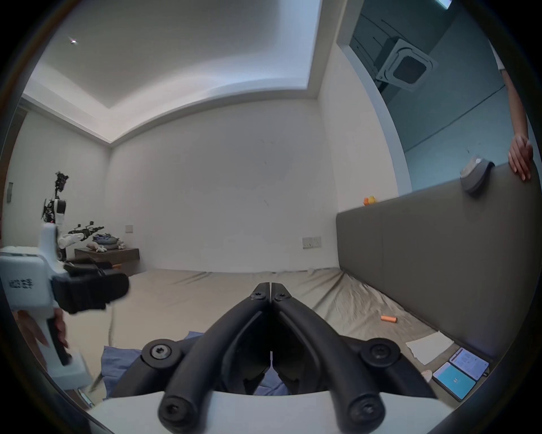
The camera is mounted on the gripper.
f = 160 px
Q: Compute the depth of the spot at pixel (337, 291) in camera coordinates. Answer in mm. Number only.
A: 845
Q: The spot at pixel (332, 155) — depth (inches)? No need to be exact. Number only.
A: 56
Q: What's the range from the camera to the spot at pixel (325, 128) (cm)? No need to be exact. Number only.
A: 146
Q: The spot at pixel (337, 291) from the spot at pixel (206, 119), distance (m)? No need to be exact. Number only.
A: 2.09
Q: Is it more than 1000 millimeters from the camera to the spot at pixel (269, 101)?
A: Yep.
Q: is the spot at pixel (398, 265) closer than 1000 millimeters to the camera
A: Yep.
